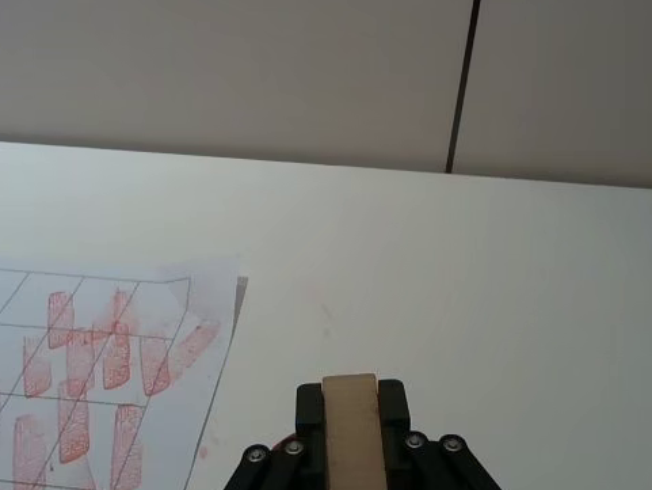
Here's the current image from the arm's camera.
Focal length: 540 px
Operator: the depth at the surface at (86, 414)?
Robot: 0.247 m
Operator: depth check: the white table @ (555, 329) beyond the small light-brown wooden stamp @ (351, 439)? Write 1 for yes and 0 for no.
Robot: 1
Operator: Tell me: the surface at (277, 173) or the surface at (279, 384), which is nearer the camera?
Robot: The surface at (279, 384)
